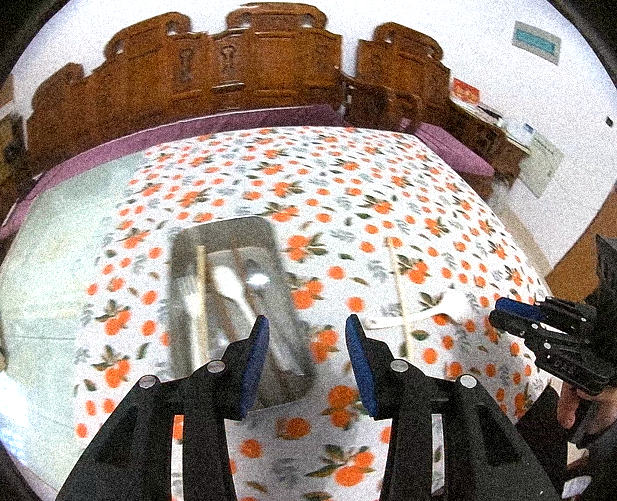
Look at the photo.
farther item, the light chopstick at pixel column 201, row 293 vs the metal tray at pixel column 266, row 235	the metal tray
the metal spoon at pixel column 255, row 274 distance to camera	27 cm
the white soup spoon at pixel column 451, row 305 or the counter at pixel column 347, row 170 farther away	the counter
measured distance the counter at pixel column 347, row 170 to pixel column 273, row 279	30 cm
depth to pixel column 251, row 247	31 cm
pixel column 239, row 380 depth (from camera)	7 cm
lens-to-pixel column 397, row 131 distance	77 cm
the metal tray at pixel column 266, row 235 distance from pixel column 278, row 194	13 cm
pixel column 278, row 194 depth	39 cm
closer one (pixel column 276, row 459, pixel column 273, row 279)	pixel column 276, row 459
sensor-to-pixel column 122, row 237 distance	30 cm
